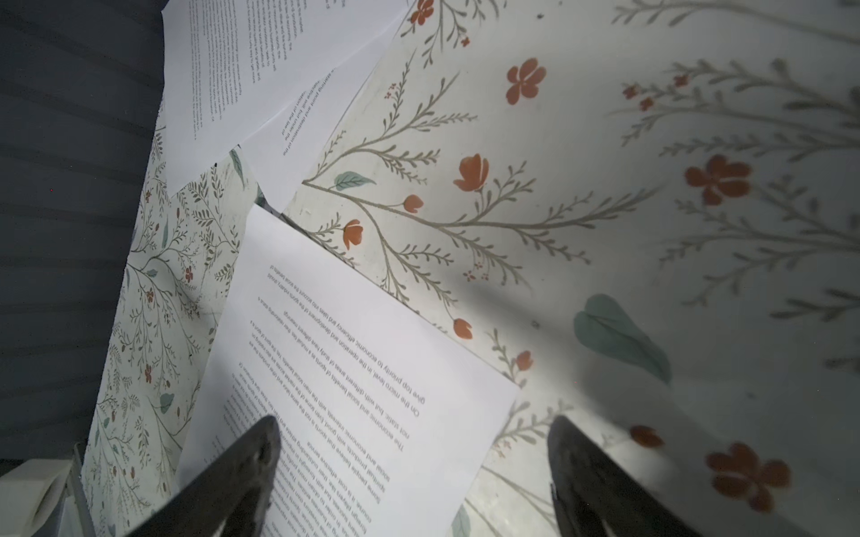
In image terms, is the sheet at (389, 407) left of the end effector? Yes or no?
yes
how far ahead of the gripper tips is the sheet at (389, 407) along its axis
In cm, please. Answer in a sentence.
Looking down the gripper's axis, the fingertips are behind the sheet at (389, 407) by 4.3 cm.
